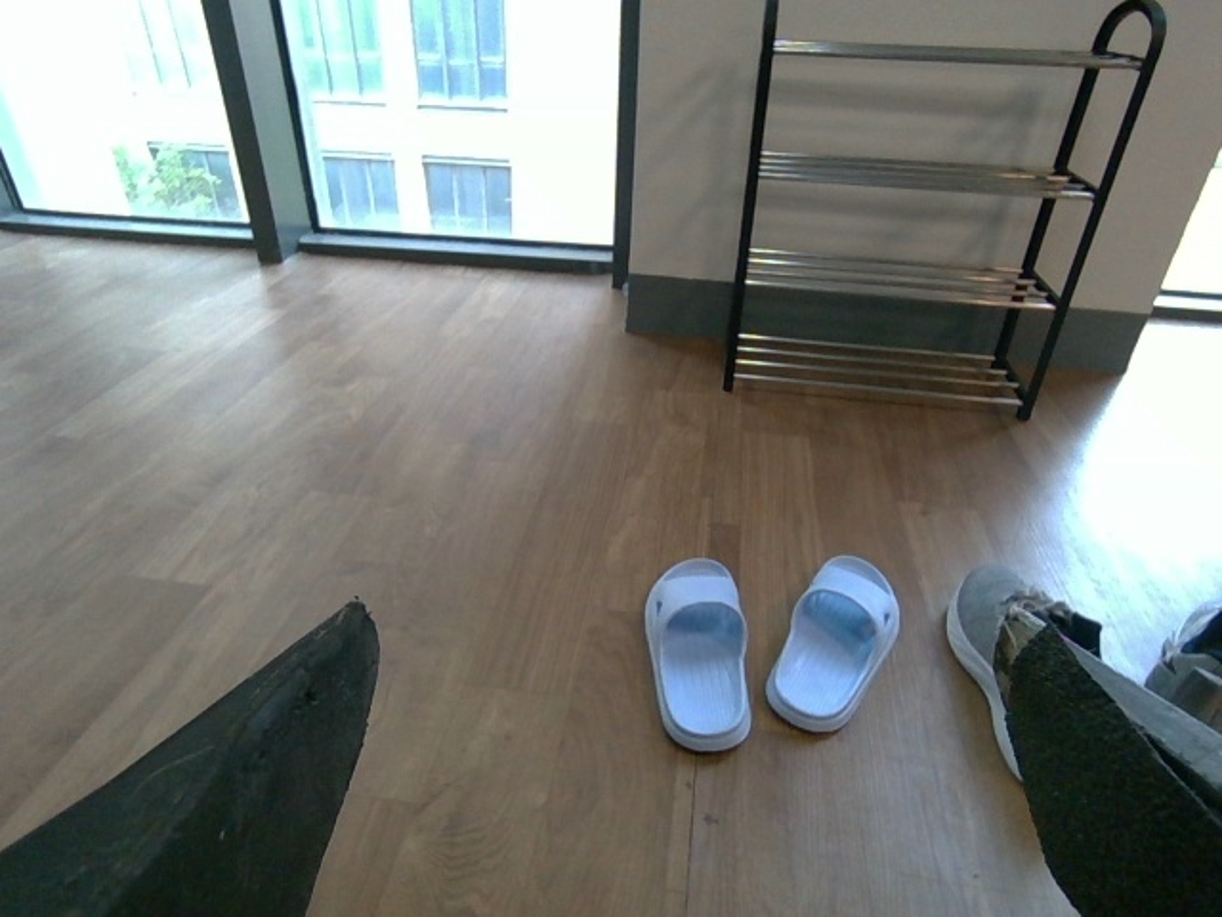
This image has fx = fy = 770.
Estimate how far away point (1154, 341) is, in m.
1.474
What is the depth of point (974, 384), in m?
1.317
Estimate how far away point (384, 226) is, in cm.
205.5
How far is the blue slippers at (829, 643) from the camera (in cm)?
74.0
